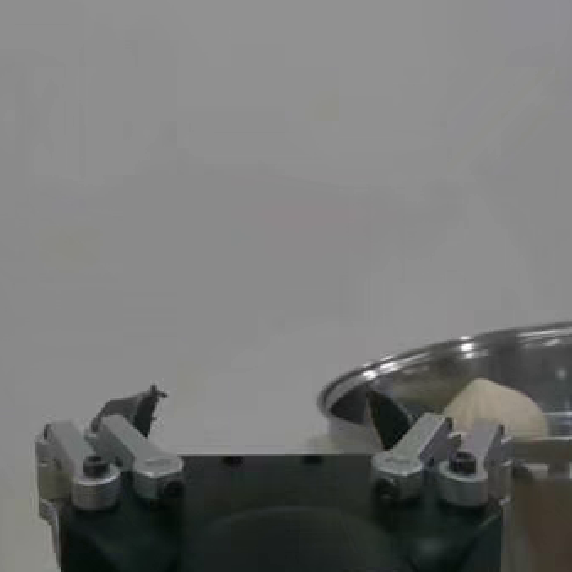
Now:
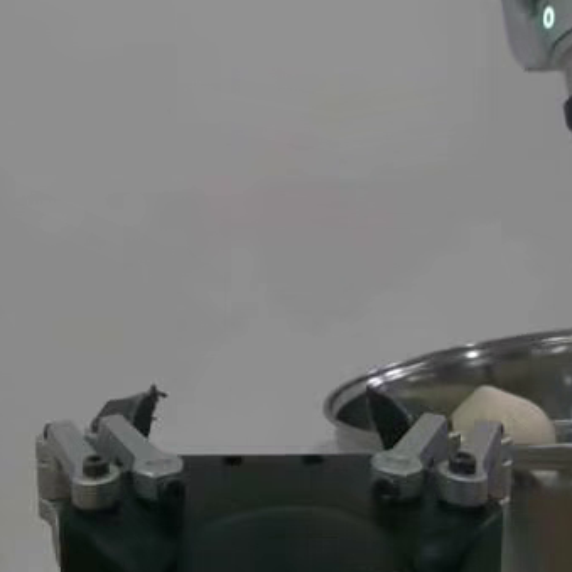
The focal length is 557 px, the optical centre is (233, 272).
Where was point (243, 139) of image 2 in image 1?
[239, 132]
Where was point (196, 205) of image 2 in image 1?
[192, 198]
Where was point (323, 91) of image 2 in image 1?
[319, 84]
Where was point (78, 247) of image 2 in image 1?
[74, 241]
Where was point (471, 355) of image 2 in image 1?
[467, 348]
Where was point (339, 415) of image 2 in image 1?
[334, 409]
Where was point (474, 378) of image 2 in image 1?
[469, 371]
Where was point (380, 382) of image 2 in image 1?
[374, 375]
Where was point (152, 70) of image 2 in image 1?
[148, 62]
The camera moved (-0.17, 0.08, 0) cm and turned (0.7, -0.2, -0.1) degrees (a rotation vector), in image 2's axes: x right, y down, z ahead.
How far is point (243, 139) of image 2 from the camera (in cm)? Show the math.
Match in image 1: (239, 132)
Lens distortion: small
With the camera's turn undone = (239, 132) rotated by (-0.7, 0.2, 0.1) degrees = (241, 139)
Parallax in x = 241 - 243 = -2 px, too small to triangulate
Depth by eye ≈ 68.9 cm
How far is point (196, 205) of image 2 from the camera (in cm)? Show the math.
Match in image 1: (192, 198)
Lens distortion: small
With the camera's turn undone = (192, 198) rotated by (-0.7, 0.2, 0.1) degrees = (194, 205)
Parallax in x = 194 - 196 = -2 px, too small to triangulate
Depth by eye ≈ 68.7 cm
